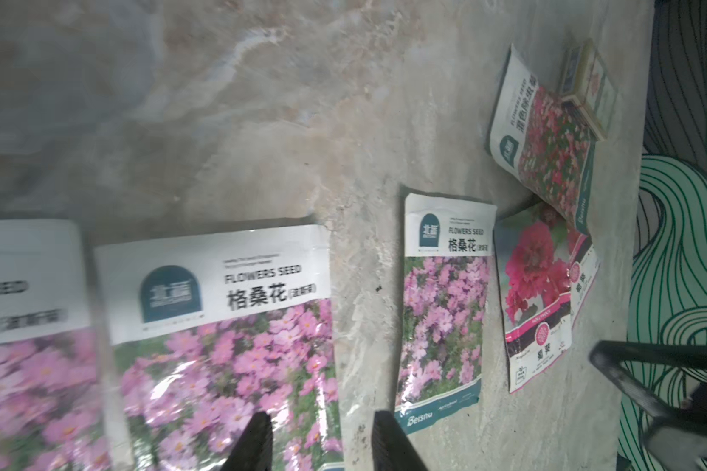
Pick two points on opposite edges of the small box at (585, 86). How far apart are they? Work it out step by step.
True size ~ 9.6 cm
Opposite edges: (567, 51), (608, 128)
Size in pixels = sqrt((608 - 567)**2 + (128 - 51)**2) = 87 px
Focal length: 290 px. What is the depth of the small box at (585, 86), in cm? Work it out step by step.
Distance = focal length * true size / size in pixels = 290 * 9.6 / 87 = 32.0 cm
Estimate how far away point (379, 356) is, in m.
0.207
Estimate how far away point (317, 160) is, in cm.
17.3
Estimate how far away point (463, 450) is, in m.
0.266
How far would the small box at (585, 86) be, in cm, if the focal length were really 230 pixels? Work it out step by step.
Distance = focal length * true size / size in pixels = 230 * 9.6 / 87 = 25.4 cm
